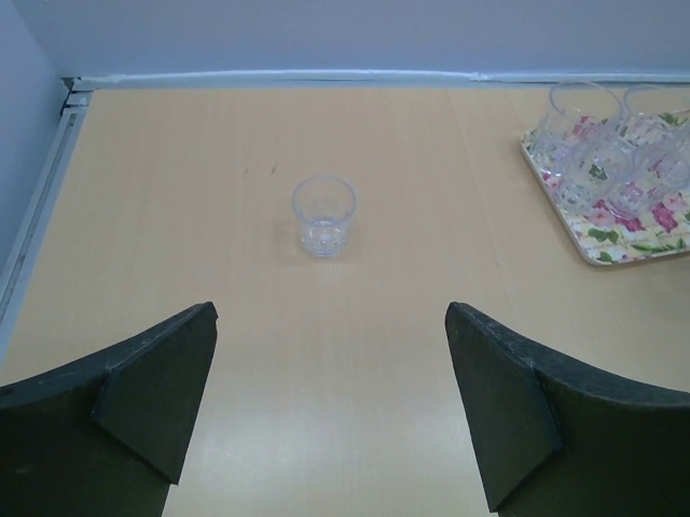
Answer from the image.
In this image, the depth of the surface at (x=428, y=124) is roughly 23 inches.
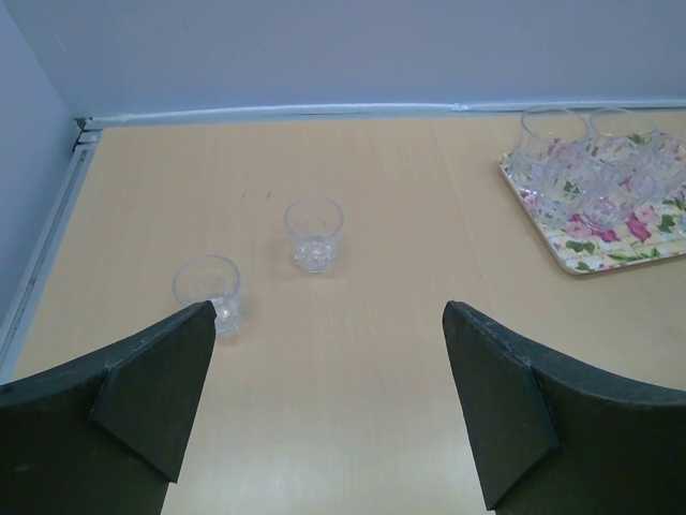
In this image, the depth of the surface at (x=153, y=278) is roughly 19 inches.
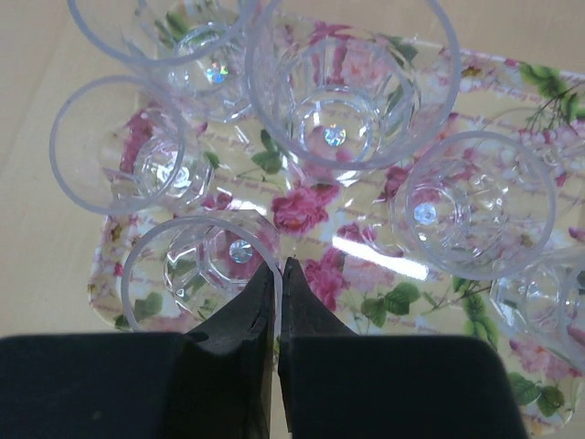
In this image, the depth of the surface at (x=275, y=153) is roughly 9 inches.
